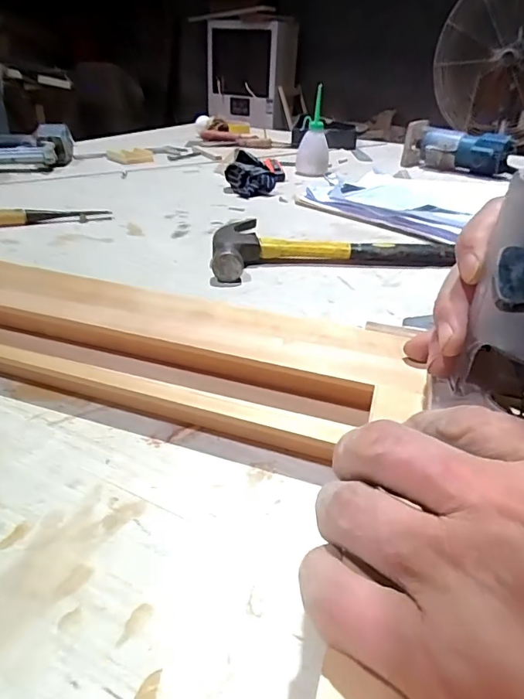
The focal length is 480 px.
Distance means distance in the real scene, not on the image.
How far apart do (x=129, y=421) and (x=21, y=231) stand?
0.389 metres

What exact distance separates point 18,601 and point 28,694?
0.119 feet

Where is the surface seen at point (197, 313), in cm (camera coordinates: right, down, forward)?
(-4.2, -2.4, 31.3)

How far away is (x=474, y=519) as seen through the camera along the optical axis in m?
0.128

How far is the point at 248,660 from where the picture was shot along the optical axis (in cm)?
17.4

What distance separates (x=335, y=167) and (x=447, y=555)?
103.1 cm

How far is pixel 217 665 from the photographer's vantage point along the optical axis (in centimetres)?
17.2

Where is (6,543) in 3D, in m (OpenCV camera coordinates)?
(-0.112, 0.086, 0.209)

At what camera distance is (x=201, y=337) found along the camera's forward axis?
0.288 metres

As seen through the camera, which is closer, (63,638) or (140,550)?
(63,638)

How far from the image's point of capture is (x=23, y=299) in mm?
316

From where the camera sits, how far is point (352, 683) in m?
0.126

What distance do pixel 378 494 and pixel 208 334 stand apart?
16.8 centimetres

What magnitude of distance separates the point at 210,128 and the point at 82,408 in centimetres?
108.2

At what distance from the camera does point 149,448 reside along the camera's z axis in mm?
266

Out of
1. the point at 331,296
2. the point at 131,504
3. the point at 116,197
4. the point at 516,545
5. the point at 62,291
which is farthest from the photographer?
the point at 116,197

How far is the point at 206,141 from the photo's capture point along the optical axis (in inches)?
46.42

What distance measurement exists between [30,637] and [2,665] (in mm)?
11

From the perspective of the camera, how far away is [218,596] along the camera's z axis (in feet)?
0.638

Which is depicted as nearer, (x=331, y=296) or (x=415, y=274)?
(x=331, y=296)

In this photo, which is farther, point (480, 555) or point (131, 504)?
point (131, 504)

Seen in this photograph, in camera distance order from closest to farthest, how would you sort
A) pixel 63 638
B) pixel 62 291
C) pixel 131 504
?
pixel 63 638
pixel 131 504
pixel 62 291

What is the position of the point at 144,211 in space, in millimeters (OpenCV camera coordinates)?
(-161, -190, 655)
